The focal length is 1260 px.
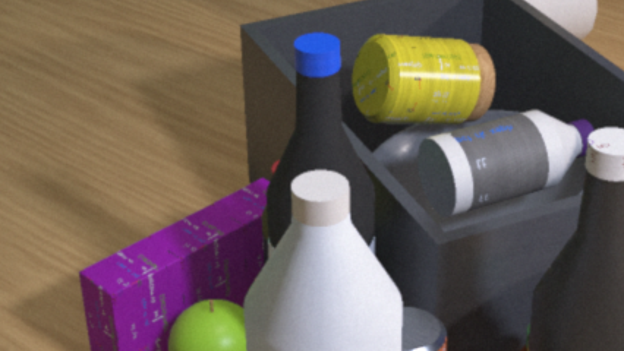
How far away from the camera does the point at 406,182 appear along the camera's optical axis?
3.665 feet

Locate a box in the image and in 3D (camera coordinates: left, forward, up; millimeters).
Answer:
(170, 281), at (110, 978, -82)

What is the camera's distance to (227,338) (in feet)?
3.111

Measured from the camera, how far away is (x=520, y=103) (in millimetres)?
1210

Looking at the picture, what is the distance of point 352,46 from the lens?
1.195m

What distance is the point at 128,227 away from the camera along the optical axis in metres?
1.177

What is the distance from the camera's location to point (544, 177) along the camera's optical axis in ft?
3.307

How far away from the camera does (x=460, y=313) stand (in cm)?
89.4
